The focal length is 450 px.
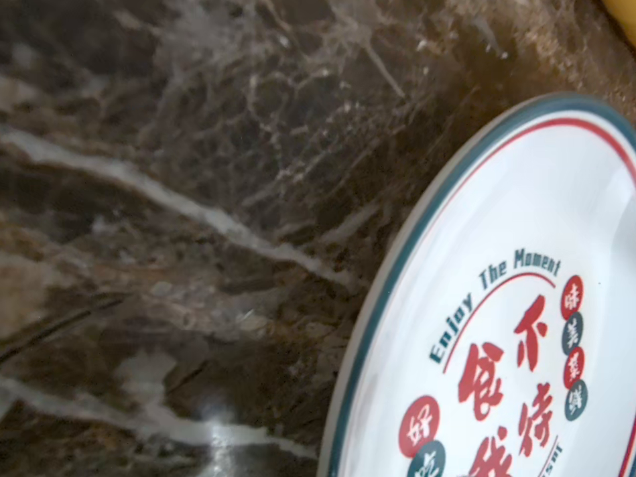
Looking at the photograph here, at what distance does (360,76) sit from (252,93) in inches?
1.22

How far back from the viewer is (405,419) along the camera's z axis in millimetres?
133

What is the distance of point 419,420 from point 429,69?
3.91 inches

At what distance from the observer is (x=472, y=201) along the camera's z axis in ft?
0.431

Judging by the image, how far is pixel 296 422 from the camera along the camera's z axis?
118mm

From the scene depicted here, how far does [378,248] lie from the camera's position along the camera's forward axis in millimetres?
126

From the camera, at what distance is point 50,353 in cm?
8.6

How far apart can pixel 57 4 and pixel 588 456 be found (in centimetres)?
24.7

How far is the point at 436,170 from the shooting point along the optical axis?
13.6 centimetres

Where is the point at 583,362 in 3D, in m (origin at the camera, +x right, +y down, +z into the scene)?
(0.122, 0.053, 0.195)

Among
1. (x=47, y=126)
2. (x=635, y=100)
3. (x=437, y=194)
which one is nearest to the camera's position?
(x=47, y=126)

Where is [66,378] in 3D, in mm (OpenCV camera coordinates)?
(-46, 24, 88)

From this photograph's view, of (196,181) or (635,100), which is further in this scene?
(635,100)

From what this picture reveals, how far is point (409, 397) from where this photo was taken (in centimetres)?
13.3

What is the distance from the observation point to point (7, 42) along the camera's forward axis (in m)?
0.077

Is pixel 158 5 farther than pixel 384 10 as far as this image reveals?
No

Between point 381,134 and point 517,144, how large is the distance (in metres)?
0.040

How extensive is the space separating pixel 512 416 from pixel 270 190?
130 mm

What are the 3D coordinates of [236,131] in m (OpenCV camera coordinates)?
(-0.017, -0.022, 0.100)

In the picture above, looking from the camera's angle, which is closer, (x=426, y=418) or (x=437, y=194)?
(x=437, y=194)

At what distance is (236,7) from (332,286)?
2.54 inches

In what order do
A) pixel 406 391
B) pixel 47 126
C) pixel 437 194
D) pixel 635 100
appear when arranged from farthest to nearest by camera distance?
pixel 635 100
pixel 406 391
pixel 437 194
pixel 47 126

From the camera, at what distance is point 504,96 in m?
0.150
